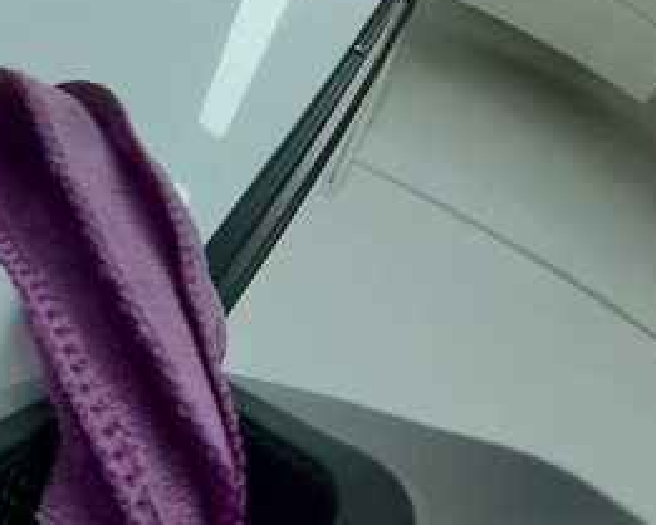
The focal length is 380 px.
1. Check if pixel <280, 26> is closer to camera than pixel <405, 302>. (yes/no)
yes
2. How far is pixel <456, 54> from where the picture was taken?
about 53.7 in
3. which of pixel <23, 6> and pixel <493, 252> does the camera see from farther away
pixel <493, 252>
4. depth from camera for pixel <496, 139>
about 47.1 in
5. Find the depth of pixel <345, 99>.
about 7.0 in
